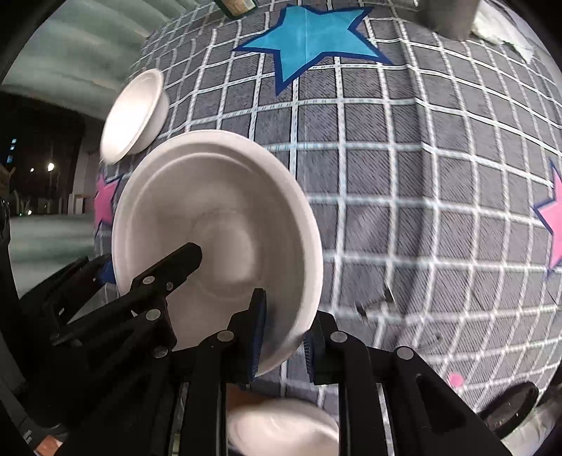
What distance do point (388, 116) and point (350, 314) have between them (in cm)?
16.1

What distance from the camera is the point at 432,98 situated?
11.9 centimetres

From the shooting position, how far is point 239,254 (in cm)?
14.4

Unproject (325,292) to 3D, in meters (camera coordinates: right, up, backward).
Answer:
(0.034, -0.043, -0.162)

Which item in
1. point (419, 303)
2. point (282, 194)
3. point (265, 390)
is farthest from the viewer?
point (265, 390)

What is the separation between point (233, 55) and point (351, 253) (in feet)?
0.847

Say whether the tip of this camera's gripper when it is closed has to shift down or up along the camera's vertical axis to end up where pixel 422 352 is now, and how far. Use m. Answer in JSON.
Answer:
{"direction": "down", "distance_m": 0.056}

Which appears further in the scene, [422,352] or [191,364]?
[422,352]

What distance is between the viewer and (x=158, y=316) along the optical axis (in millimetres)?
72

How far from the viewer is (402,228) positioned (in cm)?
13.9

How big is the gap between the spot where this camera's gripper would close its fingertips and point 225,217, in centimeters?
6.5

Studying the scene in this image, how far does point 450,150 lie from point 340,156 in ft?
0.304

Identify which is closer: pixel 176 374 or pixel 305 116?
pixel 176 374

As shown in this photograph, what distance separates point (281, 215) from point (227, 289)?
72 millimetres

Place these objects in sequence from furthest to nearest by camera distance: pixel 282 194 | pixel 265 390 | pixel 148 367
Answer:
pixel 265 390, pixel 282 194, pixel 148 367

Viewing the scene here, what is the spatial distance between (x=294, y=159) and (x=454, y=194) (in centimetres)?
13.1

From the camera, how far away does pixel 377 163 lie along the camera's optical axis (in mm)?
145

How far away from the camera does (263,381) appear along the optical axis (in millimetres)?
182

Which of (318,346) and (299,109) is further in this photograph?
(299,109)

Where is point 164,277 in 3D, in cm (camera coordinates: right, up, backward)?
(-6.5, -2.2, -10.6)

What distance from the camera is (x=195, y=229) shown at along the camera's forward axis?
14.7 centimetres

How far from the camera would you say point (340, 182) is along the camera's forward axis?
15.6 centimetres

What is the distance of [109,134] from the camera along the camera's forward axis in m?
0.212

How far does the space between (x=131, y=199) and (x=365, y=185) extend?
0.533 ft

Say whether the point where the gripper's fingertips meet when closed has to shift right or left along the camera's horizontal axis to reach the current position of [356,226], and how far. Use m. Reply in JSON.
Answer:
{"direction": "right", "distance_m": 0.054}

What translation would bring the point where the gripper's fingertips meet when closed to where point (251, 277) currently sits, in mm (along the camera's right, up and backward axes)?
(-21, 10, -13)

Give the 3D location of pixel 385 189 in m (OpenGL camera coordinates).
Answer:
(0.076, 0.035, -0.144)
